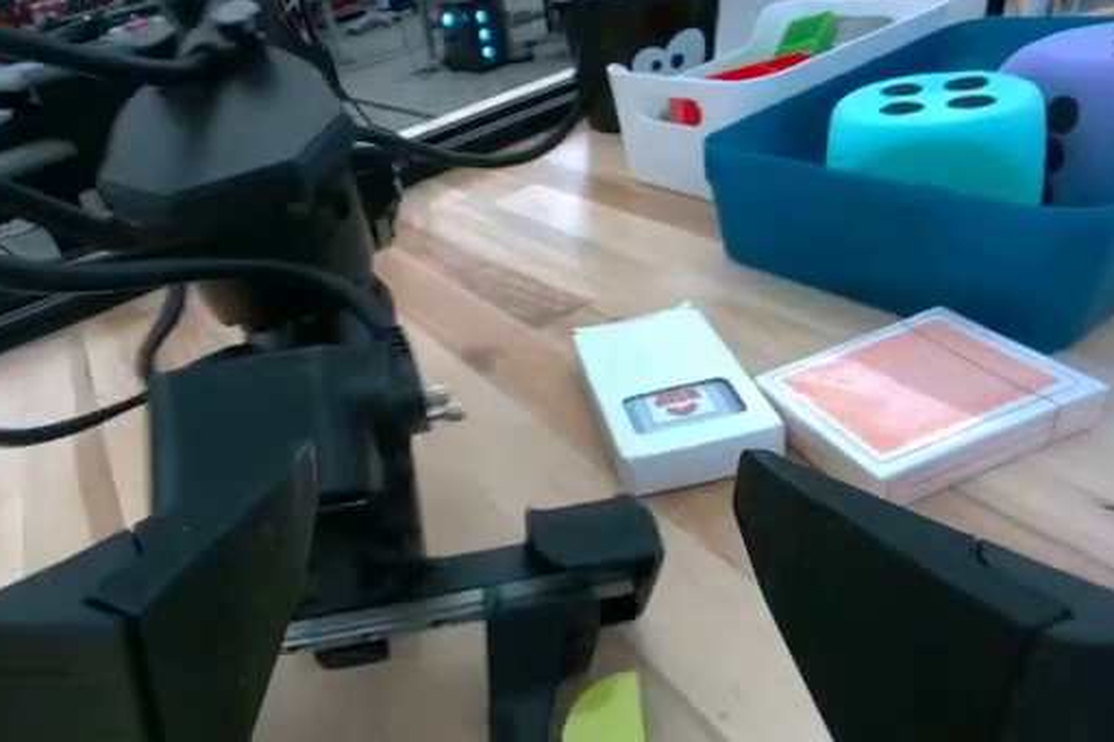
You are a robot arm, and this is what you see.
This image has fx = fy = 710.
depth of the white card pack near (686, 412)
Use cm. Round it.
The depth is 27 cm.

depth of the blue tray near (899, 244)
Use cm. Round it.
The depth is 30 cm.

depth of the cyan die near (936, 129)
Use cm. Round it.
The depth is 29 cm.

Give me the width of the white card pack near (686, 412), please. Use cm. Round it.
6 cm, roughly.

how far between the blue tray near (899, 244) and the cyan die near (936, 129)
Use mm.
49 mm or so.

